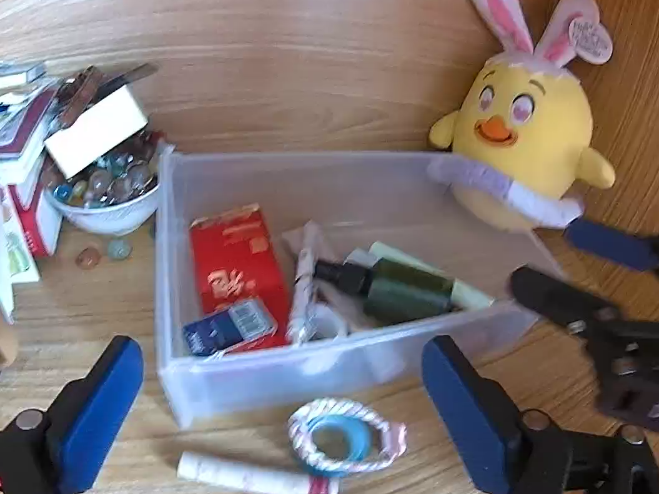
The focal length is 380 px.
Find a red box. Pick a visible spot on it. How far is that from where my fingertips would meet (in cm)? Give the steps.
Where the fingertips would meet: pixel (282, 336), depth ≈ 13.1 cm
Red box: pixel (236, 265), depth ≈ 25.1 cm
Ahead = object depth - fingertip depth = 25.1 - 13.1 = 12.0 cm
Right of the fingertips ≈ -3.0 cm
Down from the fingertips ≈ -1.6 cm
Straight-line distance = √(ahead² + right² + down²) = √(12.0² + (-3.0)² + (-1.6)²) = 12.5 cm
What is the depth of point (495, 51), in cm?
35.1
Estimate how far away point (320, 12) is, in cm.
29.4
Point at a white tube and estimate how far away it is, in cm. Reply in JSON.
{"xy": [212, 471], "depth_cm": 16.7}
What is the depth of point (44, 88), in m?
0.215
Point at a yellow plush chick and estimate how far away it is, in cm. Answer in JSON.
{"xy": [524, 118], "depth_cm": 28.0}
